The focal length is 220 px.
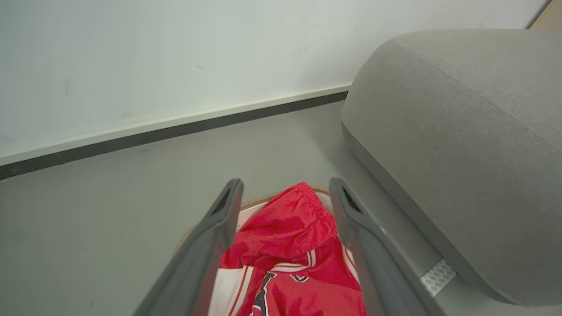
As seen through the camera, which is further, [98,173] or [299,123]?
[299,123]

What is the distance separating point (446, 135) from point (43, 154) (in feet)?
2.913

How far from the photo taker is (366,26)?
666mm

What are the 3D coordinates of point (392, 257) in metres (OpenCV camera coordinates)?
(0.033, 0.027, 0.063)

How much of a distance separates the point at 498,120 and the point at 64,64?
79.2 cm

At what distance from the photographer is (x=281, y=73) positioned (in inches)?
25.86

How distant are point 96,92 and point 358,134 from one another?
63.4 cm

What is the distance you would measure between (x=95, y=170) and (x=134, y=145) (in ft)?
0.375

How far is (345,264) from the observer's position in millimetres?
368

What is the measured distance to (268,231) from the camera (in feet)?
1.161

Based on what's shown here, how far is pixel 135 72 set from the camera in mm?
480

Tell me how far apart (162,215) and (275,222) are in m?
0.308

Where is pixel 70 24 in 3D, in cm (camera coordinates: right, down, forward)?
(-39.3, -26.8, 36.9)

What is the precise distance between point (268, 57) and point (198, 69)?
0.196 m

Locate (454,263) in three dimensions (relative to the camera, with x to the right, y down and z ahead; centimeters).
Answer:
(36.6, 20.2, 43.7)

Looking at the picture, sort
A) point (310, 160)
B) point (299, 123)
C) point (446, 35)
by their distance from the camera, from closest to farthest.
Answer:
point (446, 35)
point (310, 160)
point (299, 123)

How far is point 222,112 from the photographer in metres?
0.655

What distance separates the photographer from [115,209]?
0.492 meters

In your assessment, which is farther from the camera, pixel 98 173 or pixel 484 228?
pixel 98 173

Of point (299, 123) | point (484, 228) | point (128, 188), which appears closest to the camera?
point (484, 228)

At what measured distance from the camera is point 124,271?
414 millimetres

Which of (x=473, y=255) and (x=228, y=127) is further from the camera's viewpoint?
(x=228, y=127)

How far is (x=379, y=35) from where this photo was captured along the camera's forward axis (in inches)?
28.10
